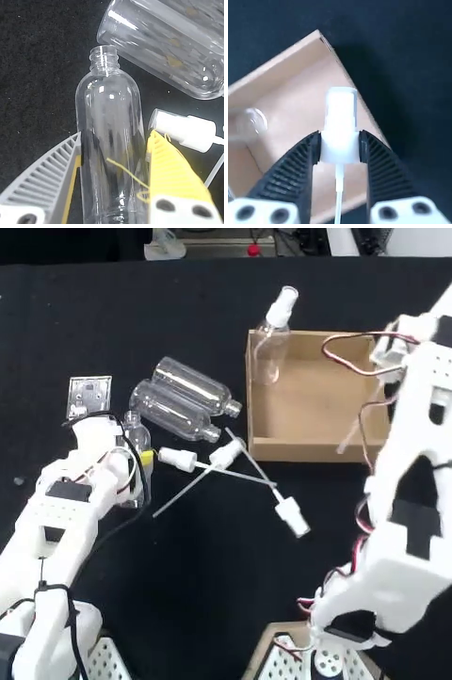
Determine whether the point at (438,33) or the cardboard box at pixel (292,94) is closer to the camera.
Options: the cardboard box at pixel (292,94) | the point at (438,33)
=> the point at (438,33)
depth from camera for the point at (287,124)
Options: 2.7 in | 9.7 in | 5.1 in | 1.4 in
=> 9.7 in
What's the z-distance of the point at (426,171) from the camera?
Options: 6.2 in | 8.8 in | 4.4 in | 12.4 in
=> 8.8 in
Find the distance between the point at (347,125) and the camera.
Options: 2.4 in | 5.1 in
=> 5.1 in
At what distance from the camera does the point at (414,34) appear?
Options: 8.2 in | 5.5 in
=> 8.2 in
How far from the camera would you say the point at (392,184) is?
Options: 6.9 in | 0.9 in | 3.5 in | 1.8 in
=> 3.5 in
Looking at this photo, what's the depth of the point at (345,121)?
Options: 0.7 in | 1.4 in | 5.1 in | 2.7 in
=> 5.1 in
